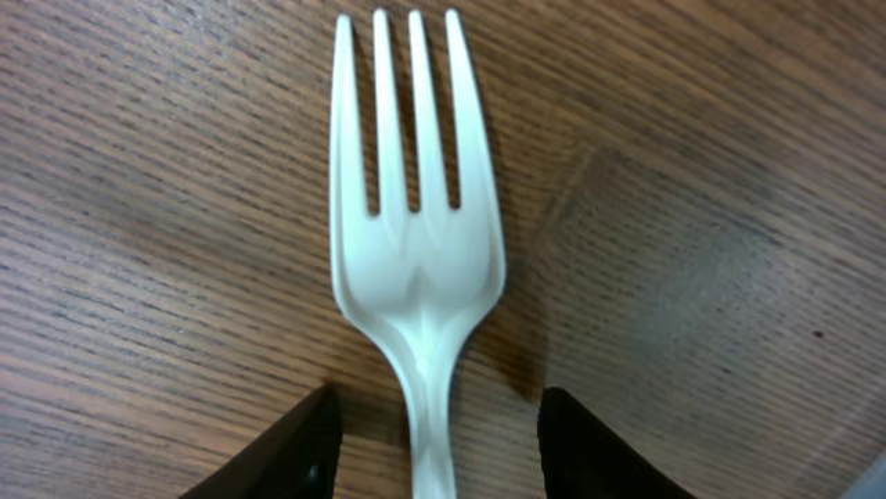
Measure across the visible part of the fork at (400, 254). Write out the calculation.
True size ≈ 3.3 cm
Edges: (331, 254), (504, 254)
Size in the image = 504 - 331 = 173 px
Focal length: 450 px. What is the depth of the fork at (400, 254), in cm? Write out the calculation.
Depth = focal length × true size / size in the image = 450 × 3.3 / 173 = 8.6 cm
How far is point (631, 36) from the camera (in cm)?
8.0
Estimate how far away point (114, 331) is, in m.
0.09
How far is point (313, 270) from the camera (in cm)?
8.9
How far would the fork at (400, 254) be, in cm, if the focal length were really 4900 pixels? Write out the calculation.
Depth = focal length × true size / size in the image = 4900 × 3.3 / 173 = 93.5 cm
